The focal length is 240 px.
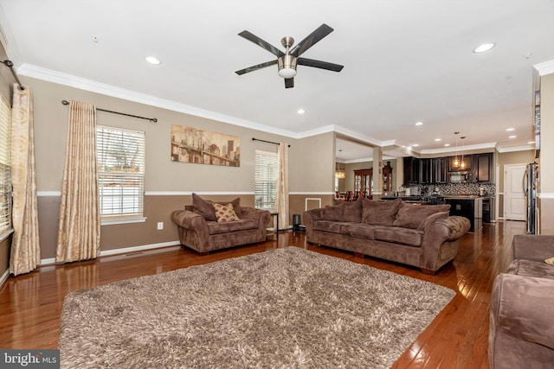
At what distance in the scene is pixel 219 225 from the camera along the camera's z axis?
4.07 metres

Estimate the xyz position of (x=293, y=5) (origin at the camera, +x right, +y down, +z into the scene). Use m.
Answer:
(0.15, -1.55, 2.12)

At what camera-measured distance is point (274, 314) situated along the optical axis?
2.02m

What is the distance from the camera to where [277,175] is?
6297 mm

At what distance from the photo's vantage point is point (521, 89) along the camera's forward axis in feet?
12.2

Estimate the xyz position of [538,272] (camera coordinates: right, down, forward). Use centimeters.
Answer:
(192, 65, 179)

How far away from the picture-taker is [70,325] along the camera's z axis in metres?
1.82

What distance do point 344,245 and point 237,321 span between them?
8.46 feet

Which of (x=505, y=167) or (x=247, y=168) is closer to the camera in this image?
(x=247, y=168)

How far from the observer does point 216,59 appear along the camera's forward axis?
9.80ft

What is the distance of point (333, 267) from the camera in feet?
10.6

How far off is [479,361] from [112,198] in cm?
467

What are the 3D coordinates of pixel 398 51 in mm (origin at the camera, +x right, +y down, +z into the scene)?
(1379, -1511, 2777)

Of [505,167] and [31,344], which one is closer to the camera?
[31,344]

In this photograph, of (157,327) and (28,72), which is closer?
(157,327)

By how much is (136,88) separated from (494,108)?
6.36m

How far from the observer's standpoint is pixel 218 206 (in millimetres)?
4637

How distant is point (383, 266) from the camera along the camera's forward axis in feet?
11.1

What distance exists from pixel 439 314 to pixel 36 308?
11.4ft

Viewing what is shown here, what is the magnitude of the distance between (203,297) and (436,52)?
3.62m

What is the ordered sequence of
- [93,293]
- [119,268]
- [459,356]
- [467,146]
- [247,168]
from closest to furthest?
[459,356], [93,293], [119,268], [247,168], [467,146]

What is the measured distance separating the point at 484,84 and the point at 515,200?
7397 mm

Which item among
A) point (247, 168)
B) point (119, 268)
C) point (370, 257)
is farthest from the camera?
point (247, 168)
